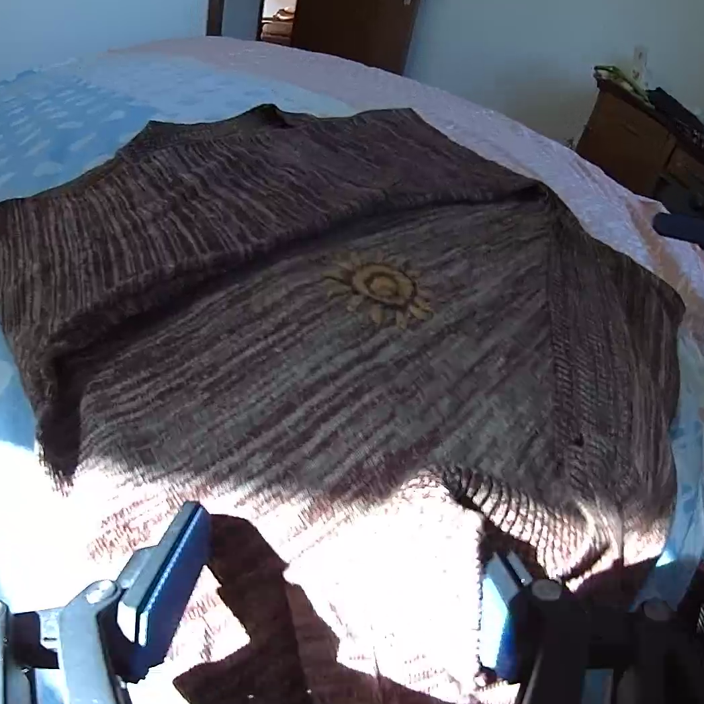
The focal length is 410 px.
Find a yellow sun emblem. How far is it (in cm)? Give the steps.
Position in the image: (379, 285)
Opposite edges: (335, 266), (431, 314)
Span in the image = √((431 − 335)² + (314 − 266)²) = 107 px
Actual span ≈ 5.1 cm
Distance = focal length × actual span ÷ span in the image = 410 × 5.1 ÷ 107 = 19.5 cm
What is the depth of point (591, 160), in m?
1.056
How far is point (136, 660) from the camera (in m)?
0.060
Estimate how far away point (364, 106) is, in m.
0.411
